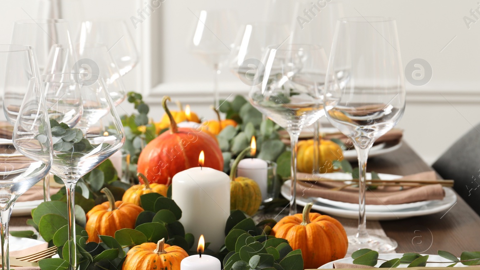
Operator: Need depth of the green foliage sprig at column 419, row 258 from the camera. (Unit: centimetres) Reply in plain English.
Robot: Maybe 91.8 centimeters.
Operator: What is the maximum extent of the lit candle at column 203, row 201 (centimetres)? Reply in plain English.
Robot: close to 10.3 centimeters
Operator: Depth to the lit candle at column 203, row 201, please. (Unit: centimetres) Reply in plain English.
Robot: The depth is 101.1 centimeters.
